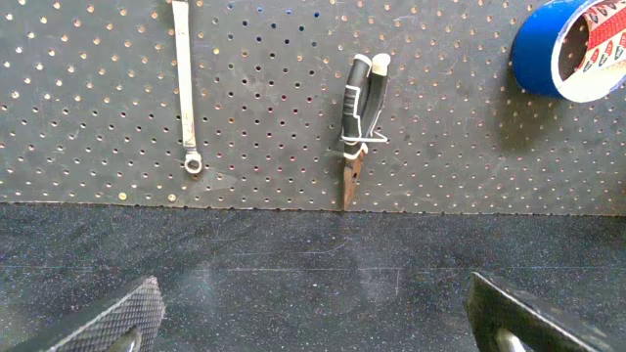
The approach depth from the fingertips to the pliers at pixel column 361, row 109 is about 252 millimeters.
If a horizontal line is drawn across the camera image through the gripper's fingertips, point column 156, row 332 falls below it.
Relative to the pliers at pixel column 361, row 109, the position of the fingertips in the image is lower.
